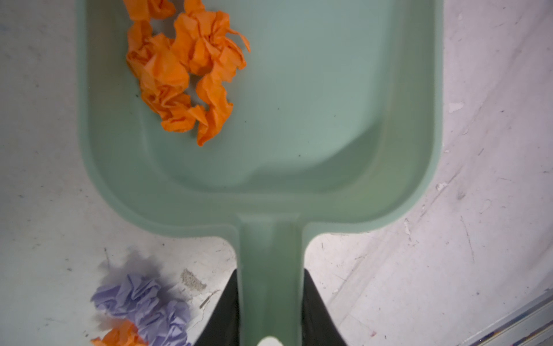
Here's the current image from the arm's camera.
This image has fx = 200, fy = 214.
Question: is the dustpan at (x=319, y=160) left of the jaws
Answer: No.

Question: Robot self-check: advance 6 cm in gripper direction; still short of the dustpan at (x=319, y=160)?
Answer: No.

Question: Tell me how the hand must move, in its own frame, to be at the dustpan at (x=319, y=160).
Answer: Right: 2.7 cm / up: 4.5 cm / forward: 3.4 cm.

